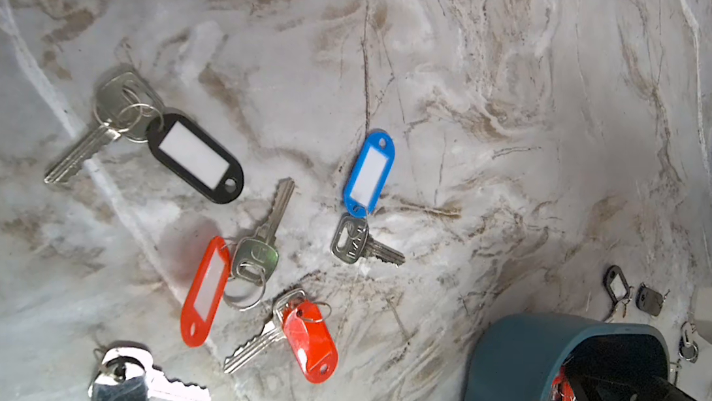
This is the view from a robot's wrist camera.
Starting at the black tag @ (185,147) in the picture, would you move down or up to reach the silver key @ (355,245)?
down
With the silver key as the fixed target, is the blue tag @ (372,169) moved down or up in the image?
down
From the viewpoint of the camera, is the blue tag @ (372,169) to the right or left of the black tag @ (185,147)?
right
Keeping the black tag @ (185,147) where it is, which way must the silver key be moved to reach it, right or left?
left
Considering only width, is the black tag @ (185,147) narrow enough to pass between fingers opened to 1.1 cm?
no
